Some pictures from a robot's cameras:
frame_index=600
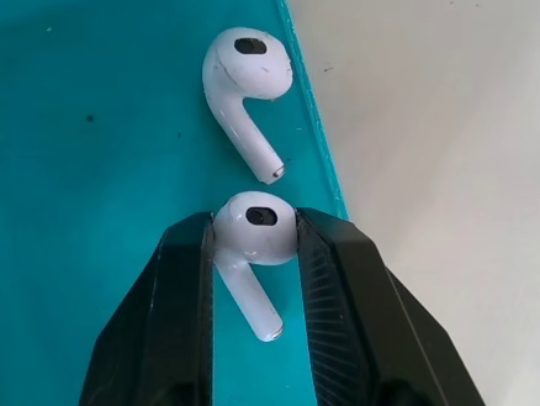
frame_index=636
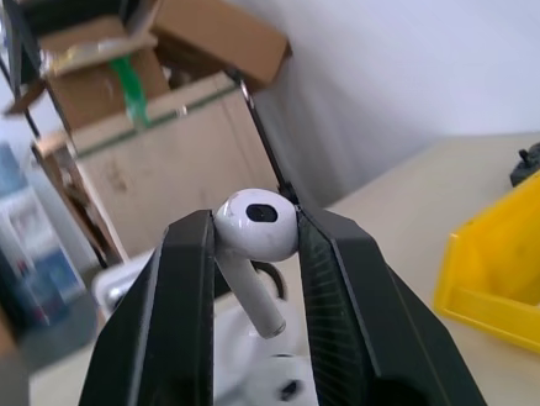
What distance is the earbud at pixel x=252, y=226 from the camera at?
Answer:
3.9 in
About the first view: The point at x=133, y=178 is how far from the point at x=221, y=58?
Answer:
1.5 in
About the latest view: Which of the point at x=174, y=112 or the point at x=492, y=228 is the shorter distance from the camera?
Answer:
the point at x=492, y=228
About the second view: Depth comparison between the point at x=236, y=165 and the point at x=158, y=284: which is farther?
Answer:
the point at x=236, y=165
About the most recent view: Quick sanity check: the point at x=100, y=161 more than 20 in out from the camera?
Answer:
yes
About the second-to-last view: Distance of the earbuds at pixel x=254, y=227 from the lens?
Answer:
3.8 in
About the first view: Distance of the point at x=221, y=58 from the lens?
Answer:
4.4 in
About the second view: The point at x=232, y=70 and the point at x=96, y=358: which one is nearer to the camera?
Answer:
the point at x=96, y=358
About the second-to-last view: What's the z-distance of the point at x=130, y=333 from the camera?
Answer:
2.6 in
